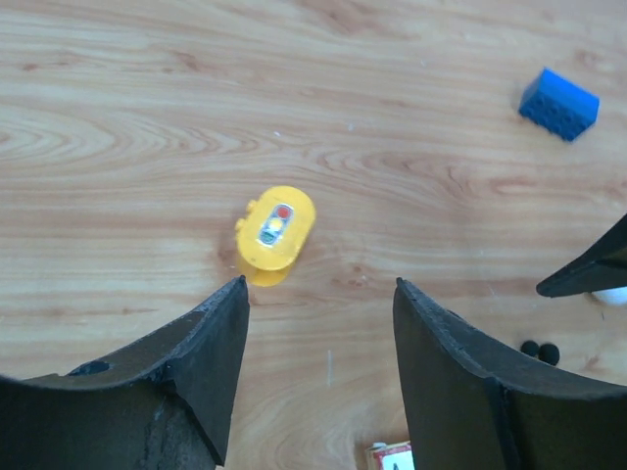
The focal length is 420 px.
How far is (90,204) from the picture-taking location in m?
0.28

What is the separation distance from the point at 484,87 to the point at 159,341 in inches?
16.90

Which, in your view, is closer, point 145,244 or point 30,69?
point 145,244

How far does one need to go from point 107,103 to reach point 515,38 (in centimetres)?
43.5

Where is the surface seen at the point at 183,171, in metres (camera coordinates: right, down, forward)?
(-0.093, -0.046, 0.308)

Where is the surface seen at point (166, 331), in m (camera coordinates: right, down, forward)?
(-0.034, 0.022, 0.098)

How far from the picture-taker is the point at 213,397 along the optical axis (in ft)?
0.33

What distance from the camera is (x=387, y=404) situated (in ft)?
0.88

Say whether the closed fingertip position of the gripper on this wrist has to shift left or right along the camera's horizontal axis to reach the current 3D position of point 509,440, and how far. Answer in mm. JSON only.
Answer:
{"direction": "right", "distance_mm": 25}

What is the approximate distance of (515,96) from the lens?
0.43m

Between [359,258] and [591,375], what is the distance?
0.644 feet

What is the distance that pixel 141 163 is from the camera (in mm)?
304

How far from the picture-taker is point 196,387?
87mm

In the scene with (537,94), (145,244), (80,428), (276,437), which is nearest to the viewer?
(80,428)

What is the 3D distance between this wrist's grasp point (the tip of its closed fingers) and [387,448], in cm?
14.0

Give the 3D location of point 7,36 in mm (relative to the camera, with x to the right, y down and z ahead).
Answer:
(-231, -150, 325)

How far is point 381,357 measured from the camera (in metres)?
0.28

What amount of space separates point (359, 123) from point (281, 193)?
0.12 m

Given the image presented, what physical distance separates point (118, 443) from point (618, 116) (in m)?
0.57

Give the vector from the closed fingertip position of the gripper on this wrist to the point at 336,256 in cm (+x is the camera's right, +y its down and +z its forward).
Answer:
(1.4, -0.4, 15.6)

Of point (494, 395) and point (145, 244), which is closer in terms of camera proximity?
point (494, 395)

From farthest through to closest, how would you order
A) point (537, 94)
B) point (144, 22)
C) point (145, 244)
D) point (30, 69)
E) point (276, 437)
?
point (537, 94) → point (144, 22) → point (30, 69) → point (145, 244) → point (276, 437)

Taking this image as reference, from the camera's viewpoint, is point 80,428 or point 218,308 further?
point 218,308

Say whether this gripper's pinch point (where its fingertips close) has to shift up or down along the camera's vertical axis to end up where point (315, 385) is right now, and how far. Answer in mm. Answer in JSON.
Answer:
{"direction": "down", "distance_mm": 75}

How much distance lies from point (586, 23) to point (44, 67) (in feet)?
1.98

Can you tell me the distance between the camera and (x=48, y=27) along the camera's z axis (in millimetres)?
337

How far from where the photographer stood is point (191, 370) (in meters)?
0.08
